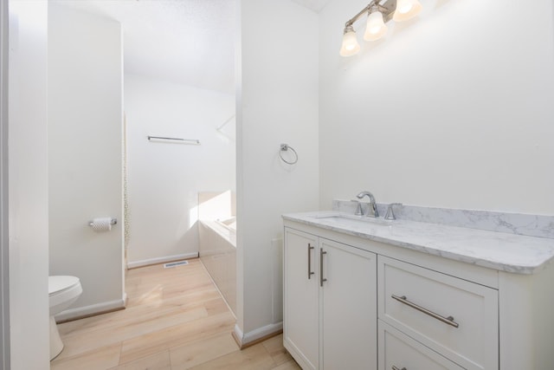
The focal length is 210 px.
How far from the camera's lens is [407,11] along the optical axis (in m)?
1.07

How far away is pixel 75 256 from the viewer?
1833 millimetres

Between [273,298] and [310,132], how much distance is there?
4.40 ft

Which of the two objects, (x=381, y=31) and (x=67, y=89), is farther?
(x=67, y=89)

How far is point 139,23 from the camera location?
1.98m

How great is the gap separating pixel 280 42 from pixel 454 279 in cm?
177

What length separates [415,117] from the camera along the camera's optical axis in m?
1.19

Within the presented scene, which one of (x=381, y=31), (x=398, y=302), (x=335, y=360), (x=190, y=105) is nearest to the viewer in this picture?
(x=398, y=302)

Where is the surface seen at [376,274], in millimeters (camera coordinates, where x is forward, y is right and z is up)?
(828, 391, -348)

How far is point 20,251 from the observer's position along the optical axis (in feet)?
2.19

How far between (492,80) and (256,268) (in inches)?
63.6

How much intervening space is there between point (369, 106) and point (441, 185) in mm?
674

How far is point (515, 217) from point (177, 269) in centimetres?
313

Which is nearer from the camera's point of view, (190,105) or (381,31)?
(381,31)

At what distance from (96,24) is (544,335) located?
324 centimetres

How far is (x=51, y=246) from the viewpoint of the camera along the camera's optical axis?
1766 millimetres

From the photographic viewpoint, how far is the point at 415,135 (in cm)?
119

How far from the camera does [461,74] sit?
101 cm

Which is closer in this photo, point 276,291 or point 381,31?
point 381,31

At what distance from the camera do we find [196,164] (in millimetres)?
3258

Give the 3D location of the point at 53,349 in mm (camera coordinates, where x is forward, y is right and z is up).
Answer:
(1373, -1450, -1066)

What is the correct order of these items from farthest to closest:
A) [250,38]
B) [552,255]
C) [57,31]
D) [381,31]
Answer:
[57,31] → [250,38] → [381,31] → [552,255]

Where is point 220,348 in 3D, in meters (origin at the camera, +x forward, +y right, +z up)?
(1.44, -0.39, -1.12)
